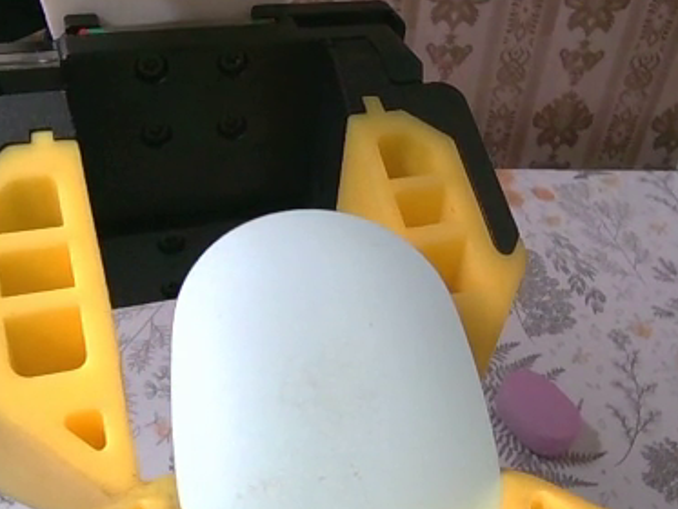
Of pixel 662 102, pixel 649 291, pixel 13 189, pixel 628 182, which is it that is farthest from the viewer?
pixel 662 102

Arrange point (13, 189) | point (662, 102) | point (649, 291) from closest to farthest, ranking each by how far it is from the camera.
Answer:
point (13, 189)
point (649, 291)
point (662, 102)

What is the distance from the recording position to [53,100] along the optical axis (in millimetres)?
127

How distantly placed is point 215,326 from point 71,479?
0.097ft

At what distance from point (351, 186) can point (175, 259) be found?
0.165 ft

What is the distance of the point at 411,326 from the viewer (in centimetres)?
9.6

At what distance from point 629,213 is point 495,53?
8.37 inches

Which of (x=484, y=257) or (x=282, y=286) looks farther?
(x=484, y=257)

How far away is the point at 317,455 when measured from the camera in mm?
82

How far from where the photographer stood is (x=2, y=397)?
96 mm

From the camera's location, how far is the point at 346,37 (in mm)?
159

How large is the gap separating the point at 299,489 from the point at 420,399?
1.9 centimetres

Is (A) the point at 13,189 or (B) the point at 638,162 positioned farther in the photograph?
(B) the point at 638,162

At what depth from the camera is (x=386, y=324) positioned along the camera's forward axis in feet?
0.31

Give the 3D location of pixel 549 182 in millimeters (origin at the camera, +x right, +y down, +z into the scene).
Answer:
(215, -73, 727)

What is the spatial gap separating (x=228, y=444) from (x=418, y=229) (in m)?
0.06

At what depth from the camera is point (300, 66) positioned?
0.16 meters

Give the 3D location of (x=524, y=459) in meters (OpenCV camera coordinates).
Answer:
(0.120, 0.133, 0.463)

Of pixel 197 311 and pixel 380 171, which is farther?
pixel 380 171

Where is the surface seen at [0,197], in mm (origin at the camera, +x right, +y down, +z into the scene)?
(-55, -9, 113)

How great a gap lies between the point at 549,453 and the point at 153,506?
41.9 centimetres

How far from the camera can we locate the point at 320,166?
6.47 inches

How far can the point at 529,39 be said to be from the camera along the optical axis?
0.73m
